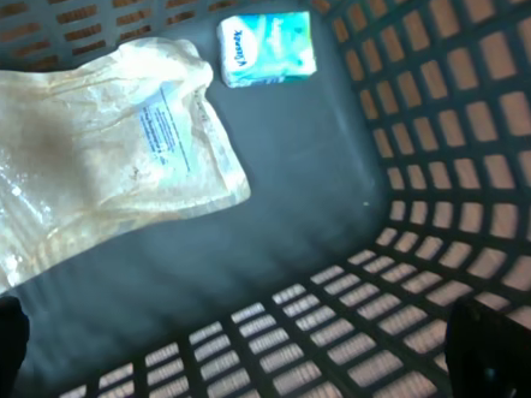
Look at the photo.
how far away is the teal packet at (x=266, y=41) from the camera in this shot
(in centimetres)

31.0 centimetres.

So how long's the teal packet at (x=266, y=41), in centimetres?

around 7.5 centimetres

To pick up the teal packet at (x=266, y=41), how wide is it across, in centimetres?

Just about 5.3 centimetres.

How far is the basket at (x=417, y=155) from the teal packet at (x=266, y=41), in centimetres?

It's about 14.7 centimetres.

